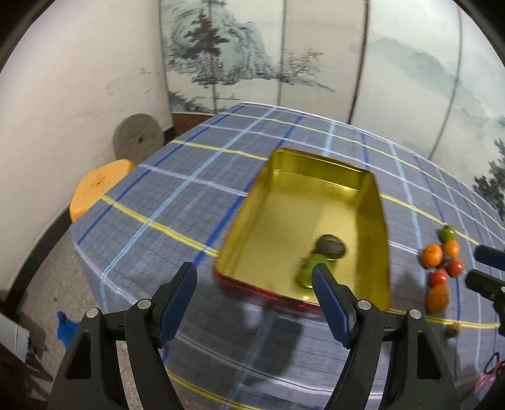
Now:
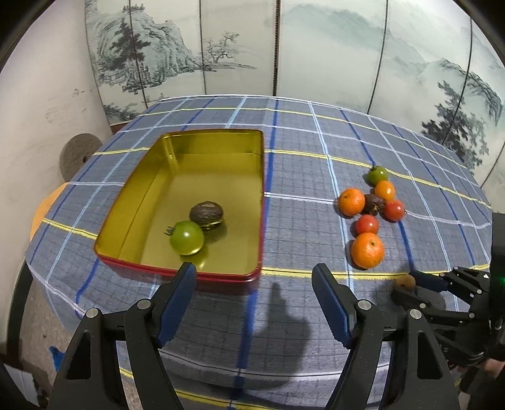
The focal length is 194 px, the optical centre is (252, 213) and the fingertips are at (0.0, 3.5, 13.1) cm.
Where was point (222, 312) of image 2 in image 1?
[336, 342]
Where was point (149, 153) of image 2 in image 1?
[265, 165]
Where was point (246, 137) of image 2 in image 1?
[357, 174]
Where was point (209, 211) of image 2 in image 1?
[337, 246]
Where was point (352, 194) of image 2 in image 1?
[434, 250]
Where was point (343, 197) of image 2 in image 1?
[427, 251]
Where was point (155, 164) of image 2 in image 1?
[264, 176]
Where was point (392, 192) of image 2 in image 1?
[457, 251]
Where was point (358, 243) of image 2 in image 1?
[435, 292]
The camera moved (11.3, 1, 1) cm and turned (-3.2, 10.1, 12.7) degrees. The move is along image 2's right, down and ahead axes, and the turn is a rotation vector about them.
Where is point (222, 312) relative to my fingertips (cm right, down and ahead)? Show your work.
Same point in image 1: (336, 342)
Lens distortion: too large to triangulate
Depth by eye ≈ 16.6 cm
Right of the camera ≈ -2.9 cm
Down from the camera ≈ 9.5 cm
From the fingertips = (right, down, depth) - fingertips = (-2.9, 9.5, 16.6) - (0.0, 3.5, 13.1) = (-2.9, 6.0, 3.5) cm
Would closing now pinch that exact spot? no
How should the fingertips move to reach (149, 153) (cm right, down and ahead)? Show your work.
Same point in image 1: (265, 165)
Lens distortion: too large to triangulate
Depth by eye ≈ 25.8 cm
Right of the camera ≈ -15.9 cm
Down from the camera ≈ -9.2 cm
From the fingertips = (right, down, depth) - fingertips = (-15.9, -9.2, 25.8) - (0.0, 3.5, 13.1) = (-15.9, -12.7, 12.7) cm
Would closing now pinch that exact spot? no
